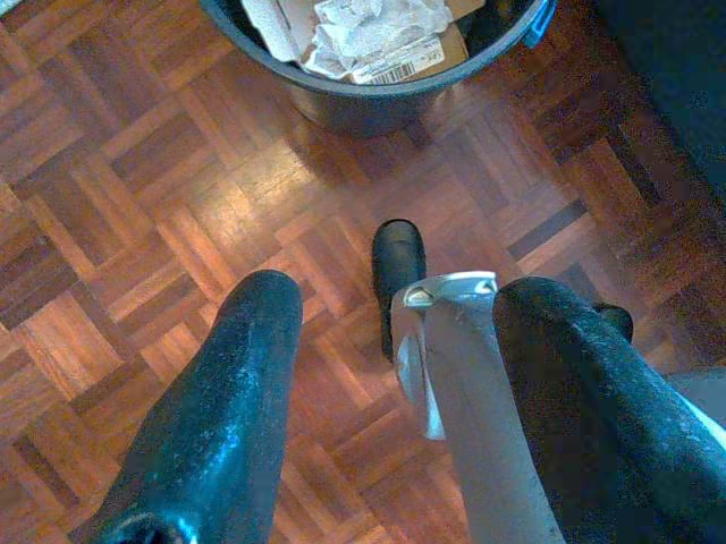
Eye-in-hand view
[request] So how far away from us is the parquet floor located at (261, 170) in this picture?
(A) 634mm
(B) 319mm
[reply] (A) 634mm
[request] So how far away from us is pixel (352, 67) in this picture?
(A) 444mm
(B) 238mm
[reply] (A) 444mm
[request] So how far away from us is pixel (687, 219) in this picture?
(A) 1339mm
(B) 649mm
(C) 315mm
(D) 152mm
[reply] (B) 649mm
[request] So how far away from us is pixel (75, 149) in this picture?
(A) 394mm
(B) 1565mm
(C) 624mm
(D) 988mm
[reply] (C) 624mm
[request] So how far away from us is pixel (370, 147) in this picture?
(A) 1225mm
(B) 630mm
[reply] (B) 630mm
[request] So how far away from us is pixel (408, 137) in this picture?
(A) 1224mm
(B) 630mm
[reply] (B) 630mm
